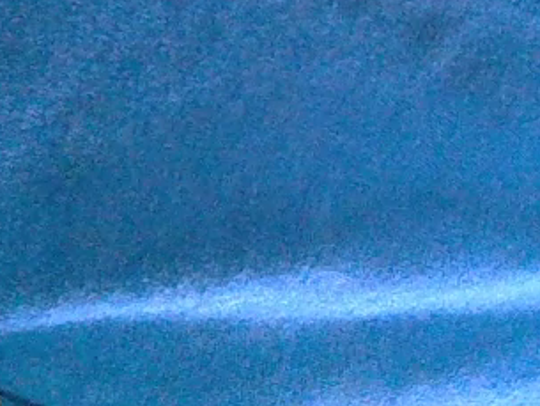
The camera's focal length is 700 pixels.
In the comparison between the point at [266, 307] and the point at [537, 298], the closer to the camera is the point at [266, 307].
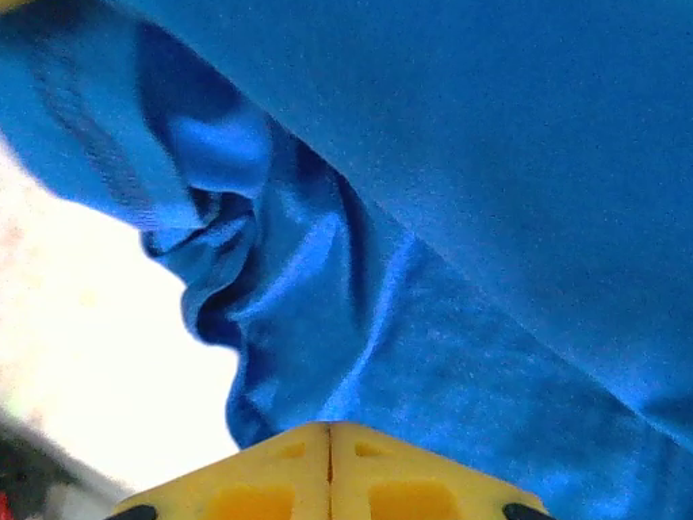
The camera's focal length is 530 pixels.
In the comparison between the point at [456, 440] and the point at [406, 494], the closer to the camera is the point at [406, 494].
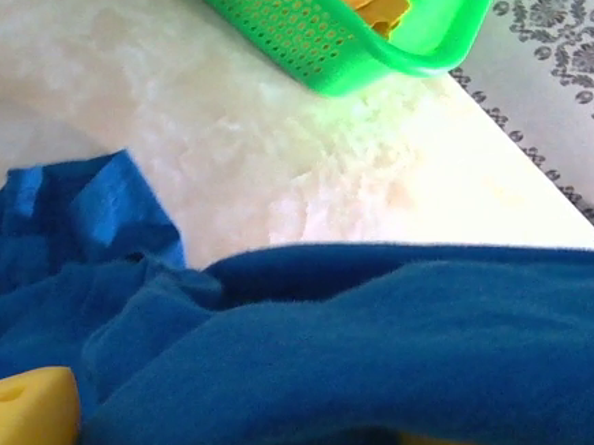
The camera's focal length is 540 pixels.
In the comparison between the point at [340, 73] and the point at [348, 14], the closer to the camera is the point at [348, 14].
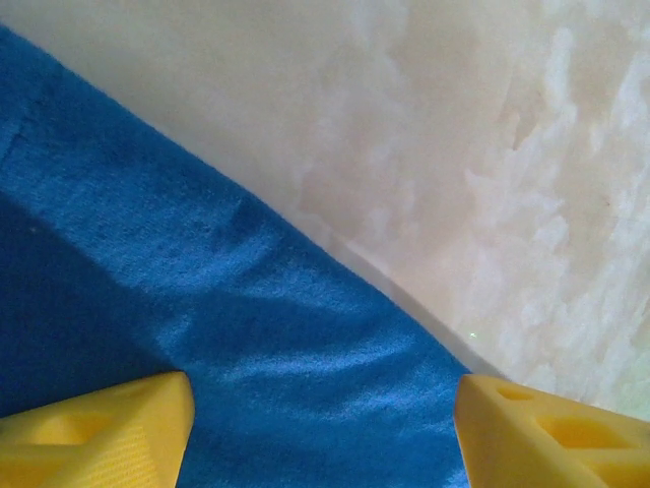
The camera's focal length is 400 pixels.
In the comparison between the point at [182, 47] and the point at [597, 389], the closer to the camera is the point at [182, 47].
